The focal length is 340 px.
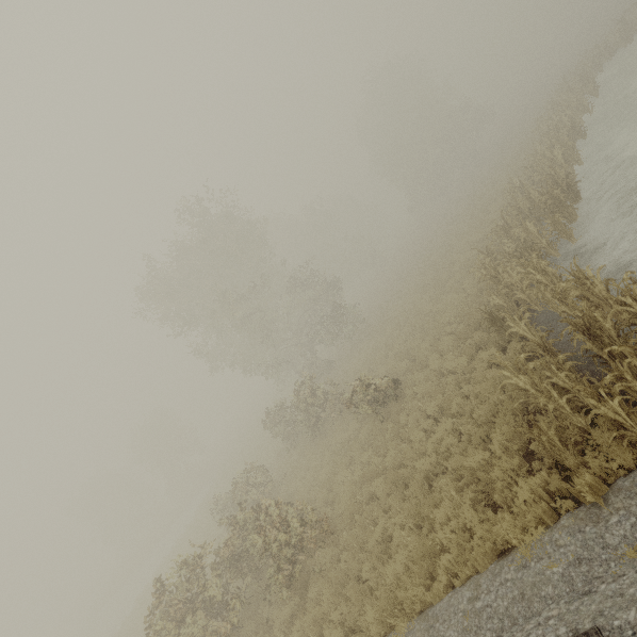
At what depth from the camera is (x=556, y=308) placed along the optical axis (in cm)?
974

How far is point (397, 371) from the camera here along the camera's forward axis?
52.7 ft

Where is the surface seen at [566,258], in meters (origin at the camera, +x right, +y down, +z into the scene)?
(8.62, -2.13, 12.07)

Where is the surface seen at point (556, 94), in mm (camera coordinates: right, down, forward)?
(16922, -16025, 24282)

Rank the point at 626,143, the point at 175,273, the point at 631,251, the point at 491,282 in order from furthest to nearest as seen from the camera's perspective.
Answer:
1. the point at 175,273
2. the point at 626,143
3. the point at 491,282
4. the point at 631,251

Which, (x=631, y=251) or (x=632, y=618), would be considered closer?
(x=632, y=618)

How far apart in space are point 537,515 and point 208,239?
81.7ft

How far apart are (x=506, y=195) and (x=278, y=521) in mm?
18342

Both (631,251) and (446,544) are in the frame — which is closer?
(446,544)

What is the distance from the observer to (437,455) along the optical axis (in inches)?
375

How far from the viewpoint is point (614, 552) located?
15.6ft

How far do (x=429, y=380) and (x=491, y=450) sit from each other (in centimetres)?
470

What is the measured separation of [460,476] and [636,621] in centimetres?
463

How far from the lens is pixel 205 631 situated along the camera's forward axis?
10435 millimetres

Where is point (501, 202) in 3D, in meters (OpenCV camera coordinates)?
(11.72, -7.49, 22.02)

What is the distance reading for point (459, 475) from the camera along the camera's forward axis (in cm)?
863

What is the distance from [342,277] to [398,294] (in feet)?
69.7

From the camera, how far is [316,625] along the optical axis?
28.5 ft

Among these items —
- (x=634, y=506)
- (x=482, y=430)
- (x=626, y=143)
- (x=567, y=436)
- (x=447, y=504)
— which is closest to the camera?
(x=634, y=506)

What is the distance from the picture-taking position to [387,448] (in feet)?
38.3

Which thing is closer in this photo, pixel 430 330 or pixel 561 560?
pixel 561 560
